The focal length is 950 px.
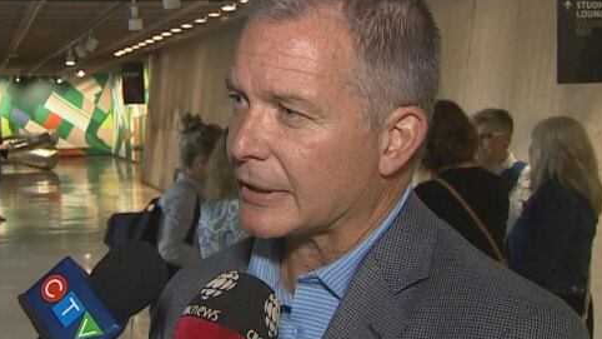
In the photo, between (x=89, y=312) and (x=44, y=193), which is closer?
(x=89, y=312)

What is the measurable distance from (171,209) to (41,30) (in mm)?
12592

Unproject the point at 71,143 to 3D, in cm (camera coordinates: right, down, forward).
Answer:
(-900, -103, 3692)

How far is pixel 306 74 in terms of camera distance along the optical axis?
1310 mm

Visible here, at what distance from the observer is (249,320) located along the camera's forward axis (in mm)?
1203

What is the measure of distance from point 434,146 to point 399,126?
273 cm

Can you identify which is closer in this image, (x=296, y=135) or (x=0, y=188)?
(x=296, y=135)

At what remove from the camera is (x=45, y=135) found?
2825 centimetres

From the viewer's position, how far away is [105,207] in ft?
53.5

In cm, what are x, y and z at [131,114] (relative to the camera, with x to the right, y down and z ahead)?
(-558, -181, 3108)

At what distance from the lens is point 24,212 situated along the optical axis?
15.9 m

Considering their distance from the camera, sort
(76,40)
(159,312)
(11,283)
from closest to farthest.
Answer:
(159,312) < (11,283) < (76,40)

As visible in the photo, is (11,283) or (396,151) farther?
(11,283)

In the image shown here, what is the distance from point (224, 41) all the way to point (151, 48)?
5.46 meters

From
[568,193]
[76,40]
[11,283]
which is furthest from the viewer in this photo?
[76,40]

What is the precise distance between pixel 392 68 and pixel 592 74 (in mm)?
4231

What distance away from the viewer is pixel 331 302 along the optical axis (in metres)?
1.43

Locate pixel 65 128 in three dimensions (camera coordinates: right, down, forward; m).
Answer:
(-9.21, -1.61, 36.80)

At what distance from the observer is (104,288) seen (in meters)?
1.38

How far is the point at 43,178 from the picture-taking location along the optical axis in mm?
24920

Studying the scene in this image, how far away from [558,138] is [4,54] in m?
22.8

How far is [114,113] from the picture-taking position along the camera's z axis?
36.4 m

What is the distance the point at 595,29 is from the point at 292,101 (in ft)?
14.4
